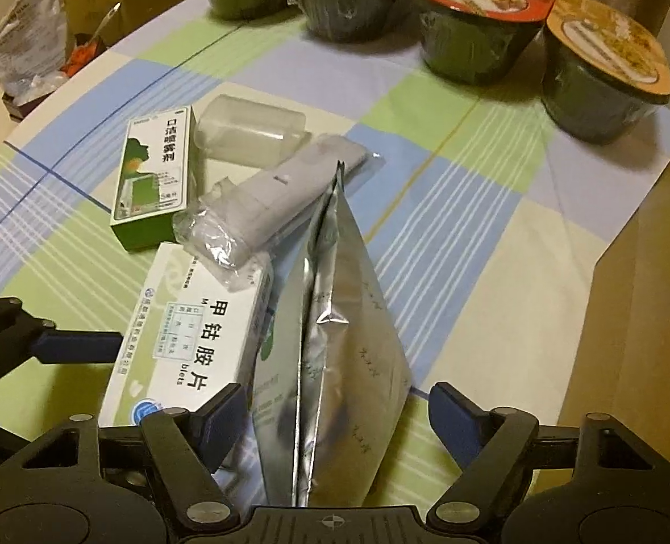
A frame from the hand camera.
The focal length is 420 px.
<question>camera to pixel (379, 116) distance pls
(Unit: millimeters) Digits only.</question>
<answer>342</answer>
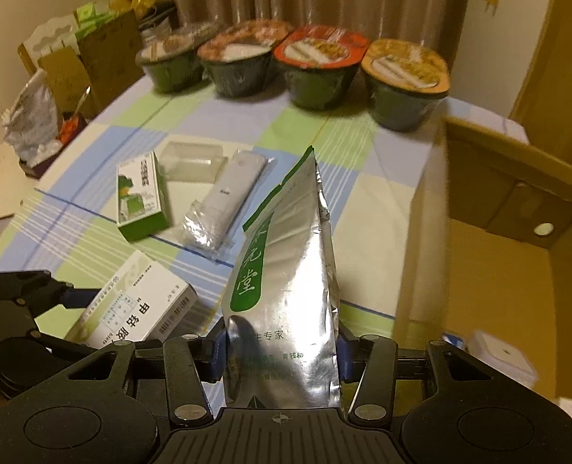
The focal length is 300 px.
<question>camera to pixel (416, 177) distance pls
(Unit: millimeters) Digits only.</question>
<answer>367</answer>
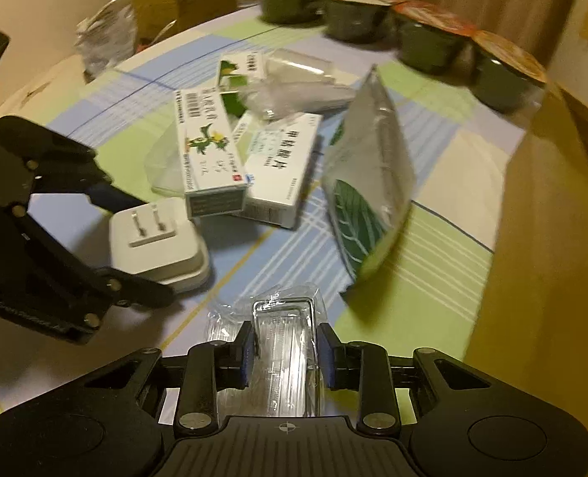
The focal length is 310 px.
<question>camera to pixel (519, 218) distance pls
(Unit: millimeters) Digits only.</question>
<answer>197</answer>
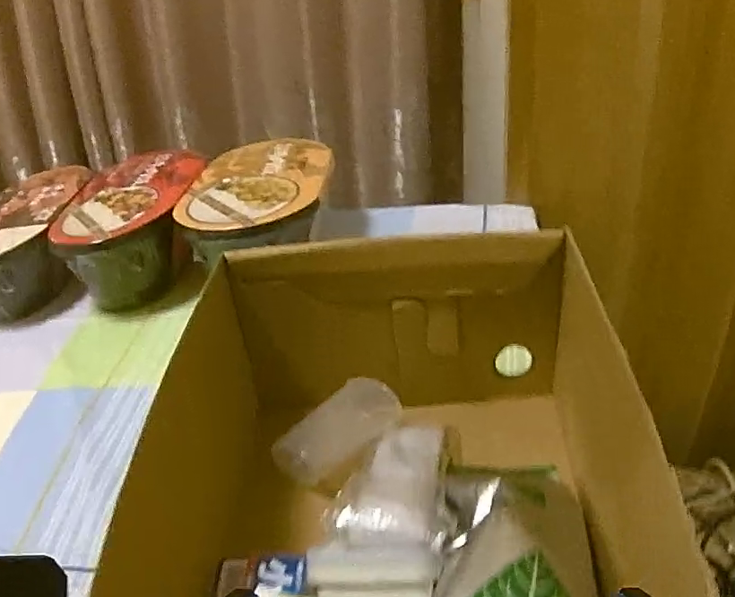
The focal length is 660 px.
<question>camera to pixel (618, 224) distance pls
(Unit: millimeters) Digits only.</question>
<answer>718</answer>
